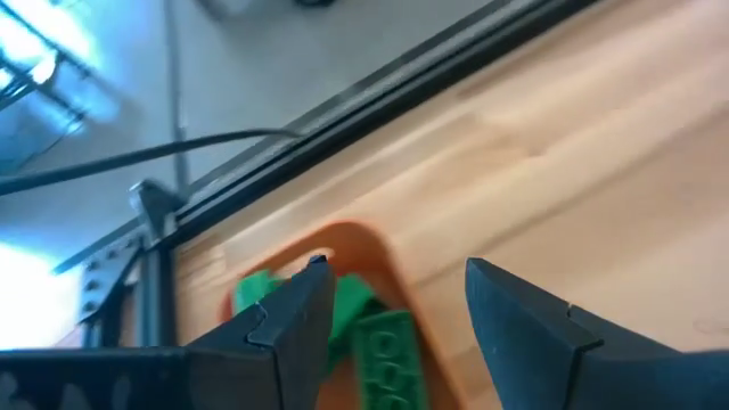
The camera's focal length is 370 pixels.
The spot at pixel column 294, row 182 lies at roughly 31.7 centimetres from the camera.
Measured from the camera, the farther of the spot at pixel column 619, row 330 and the spot at pixel column 460, row 388 is the spot at pixel column 460, row 388.
In terms of distance to the camera, between the spot at pixel column 303, row 173 and the spot at pixel column 563, row 122 the larger belongs to the spot at pixel column 303, row 173.
From where the picture was taken, the spot at pixel column 636, row 170 is about 22.3 centimetres away.
